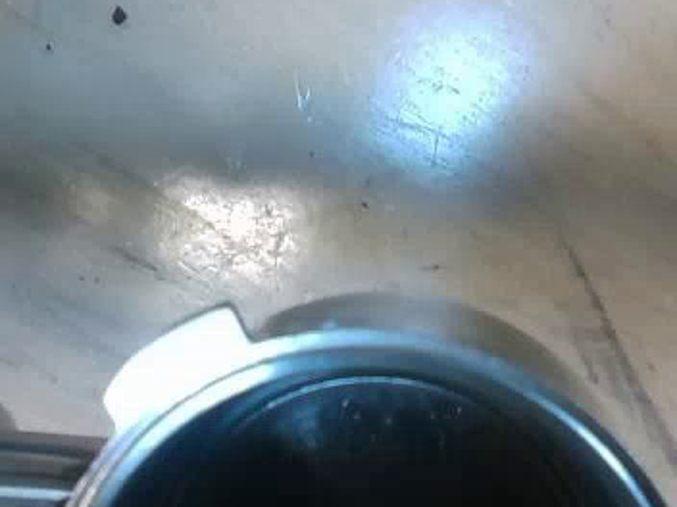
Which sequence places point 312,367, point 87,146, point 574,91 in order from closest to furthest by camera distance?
point 312,367 < point 574,91 < point 87,146

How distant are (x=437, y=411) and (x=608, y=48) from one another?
6.36 inches

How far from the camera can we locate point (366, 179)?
11.09 inches

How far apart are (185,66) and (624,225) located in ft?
0.364

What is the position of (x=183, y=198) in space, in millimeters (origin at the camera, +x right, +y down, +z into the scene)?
(-38, -14, 293)

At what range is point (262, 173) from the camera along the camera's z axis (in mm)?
287

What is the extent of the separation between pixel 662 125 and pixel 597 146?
0.015 meters

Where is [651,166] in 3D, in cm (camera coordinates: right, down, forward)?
(7.1, -2.0, 26.7)

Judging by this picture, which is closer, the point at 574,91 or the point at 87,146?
the point at 574,91

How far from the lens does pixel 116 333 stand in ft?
0.996

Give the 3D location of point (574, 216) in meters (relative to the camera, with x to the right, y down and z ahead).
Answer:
(0.055, -0.009, 0.272)

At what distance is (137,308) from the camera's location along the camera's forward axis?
0.301 meters

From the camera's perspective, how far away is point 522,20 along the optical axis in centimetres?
26.7

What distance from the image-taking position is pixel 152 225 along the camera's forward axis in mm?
296

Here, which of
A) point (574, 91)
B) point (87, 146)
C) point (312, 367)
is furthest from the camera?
point (87, 146)

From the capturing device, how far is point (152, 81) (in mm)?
289

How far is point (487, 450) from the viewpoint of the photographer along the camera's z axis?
0.124 metres

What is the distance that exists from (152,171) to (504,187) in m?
0.087

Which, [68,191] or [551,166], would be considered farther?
[68,191]

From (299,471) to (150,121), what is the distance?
0.593 ft

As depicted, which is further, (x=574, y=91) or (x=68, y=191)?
(x=68, y=191)

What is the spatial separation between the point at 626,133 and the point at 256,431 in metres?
0.168

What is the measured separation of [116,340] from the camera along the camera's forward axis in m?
0.304
